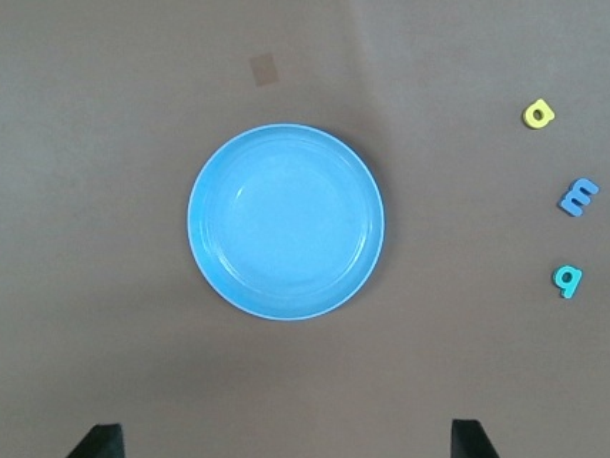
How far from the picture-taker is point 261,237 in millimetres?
578

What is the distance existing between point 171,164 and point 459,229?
0.31m

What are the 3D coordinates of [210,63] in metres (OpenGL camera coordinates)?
(-0.096, 0.168, -0.563)

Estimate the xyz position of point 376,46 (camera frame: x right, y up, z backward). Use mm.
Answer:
(72, 183, -548)

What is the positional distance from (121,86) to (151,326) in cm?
25.5

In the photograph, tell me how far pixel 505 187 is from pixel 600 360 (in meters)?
0.21

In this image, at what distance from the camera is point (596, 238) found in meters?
0.56

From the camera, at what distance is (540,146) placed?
548mm

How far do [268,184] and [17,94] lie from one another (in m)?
0.28

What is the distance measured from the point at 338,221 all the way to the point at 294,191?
0.180 ft

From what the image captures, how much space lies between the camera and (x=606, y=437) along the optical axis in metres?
0.58

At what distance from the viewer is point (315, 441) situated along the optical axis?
1.999ft

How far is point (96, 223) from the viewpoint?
59.6 centimetres

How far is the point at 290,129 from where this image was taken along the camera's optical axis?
54.7 cm

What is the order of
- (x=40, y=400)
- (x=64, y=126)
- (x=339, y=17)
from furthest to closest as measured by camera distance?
(x=40, y=400)
(x=64, y=126)
(x=339, y=17)

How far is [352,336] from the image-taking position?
590 mm

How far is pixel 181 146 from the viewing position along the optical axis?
57.7cm

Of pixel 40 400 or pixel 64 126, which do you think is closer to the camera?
pixel 64 126

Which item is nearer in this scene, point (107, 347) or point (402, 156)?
point (402, 156)

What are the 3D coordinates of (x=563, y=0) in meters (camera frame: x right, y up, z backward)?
(0.254, 0.224, -0.528)

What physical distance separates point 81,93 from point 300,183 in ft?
0.81

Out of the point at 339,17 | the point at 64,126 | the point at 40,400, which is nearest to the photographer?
the point at 339,17
